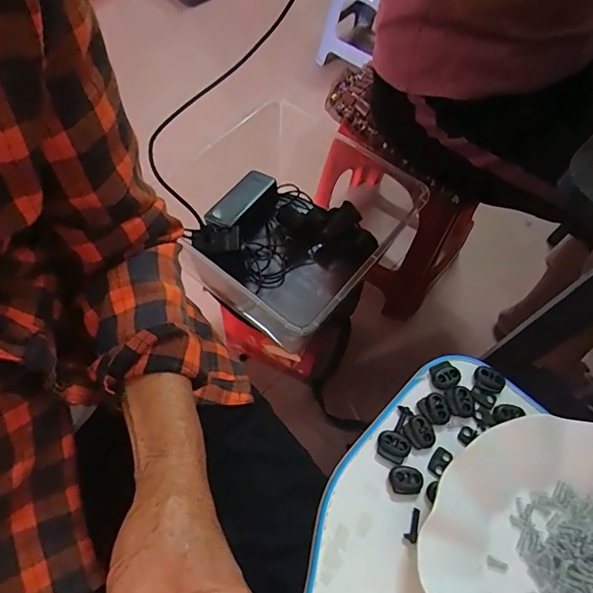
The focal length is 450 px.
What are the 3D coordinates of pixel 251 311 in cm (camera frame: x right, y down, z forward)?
(-6.6, 2.2, 64.6)

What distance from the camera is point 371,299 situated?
1.052 metres

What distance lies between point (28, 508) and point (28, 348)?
0.140 metres

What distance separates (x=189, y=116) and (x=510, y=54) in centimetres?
135.0

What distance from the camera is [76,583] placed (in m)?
0.336

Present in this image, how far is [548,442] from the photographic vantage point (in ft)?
0.956

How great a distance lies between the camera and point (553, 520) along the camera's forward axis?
277 mm

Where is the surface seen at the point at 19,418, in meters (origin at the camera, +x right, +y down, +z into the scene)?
(-0.200, 0.088, 0.321)

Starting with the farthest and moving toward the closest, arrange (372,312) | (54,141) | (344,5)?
(344,5), (372,312), (54,141)

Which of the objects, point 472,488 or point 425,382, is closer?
point 472,488

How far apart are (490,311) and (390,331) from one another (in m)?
0.270

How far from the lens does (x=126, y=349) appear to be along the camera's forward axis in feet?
0.977

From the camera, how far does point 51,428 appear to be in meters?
0.337

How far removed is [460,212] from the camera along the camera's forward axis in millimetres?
979

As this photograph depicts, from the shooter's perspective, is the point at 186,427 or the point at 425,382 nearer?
the point at 186,427

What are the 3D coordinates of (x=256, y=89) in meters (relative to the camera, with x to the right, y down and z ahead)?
(-0.134, -0.691, 1.486)

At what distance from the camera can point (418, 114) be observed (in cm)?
60.3

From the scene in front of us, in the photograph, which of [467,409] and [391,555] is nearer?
[391,555]

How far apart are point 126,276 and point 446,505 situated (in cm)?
26.3

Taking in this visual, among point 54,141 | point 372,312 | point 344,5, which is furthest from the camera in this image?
point 344,5

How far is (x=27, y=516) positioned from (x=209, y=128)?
149.0 cm

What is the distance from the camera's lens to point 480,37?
497 mm

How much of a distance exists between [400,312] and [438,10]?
2.429 feet
